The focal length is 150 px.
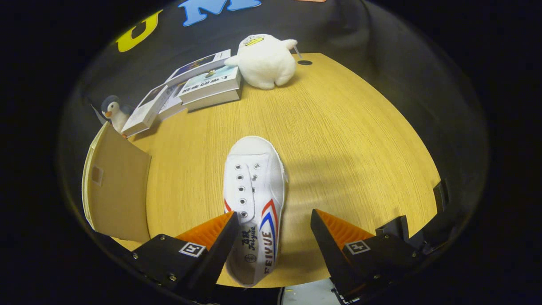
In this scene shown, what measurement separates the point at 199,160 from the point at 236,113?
5.78 inches

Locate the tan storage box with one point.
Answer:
(116, 187)

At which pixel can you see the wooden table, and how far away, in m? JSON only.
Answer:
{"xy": [350, 139], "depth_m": 0.241}

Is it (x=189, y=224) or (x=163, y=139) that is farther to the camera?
(x=163, y=139)

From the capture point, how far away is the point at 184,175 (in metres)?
0.259

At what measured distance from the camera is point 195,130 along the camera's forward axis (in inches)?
12.59

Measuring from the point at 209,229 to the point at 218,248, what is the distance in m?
0.027

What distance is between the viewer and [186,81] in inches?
14.75

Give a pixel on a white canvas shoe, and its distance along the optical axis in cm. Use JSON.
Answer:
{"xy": [253, 200], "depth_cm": 16.2}

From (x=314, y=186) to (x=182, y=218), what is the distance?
24.6cm

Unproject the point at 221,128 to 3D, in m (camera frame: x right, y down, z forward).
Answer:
(-0.109, -0.063, 0.307)

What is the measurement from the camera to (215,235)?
91 mm

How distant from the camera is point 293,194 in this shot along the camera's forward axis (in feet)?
0.680

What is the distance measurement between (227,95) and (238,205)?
0.303 m

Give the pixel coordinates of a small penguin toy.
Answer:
(114,112)

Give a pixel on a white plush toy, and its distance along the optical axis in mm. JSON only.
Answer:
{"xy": [265, 59], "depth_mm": 281}

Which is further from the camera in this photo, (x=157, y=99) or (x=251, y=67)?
(x=157, y=99)

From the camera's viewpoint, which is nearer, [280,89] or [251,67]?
[251,67]

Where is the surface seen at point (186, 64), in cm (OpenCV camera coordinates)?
(-42.5, -51.5, 50.5)

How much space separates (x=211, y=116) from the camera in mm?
335

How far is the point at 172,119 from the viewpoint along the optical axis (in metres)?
0.368

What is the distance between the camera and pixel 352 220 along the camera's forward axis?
0.552ft
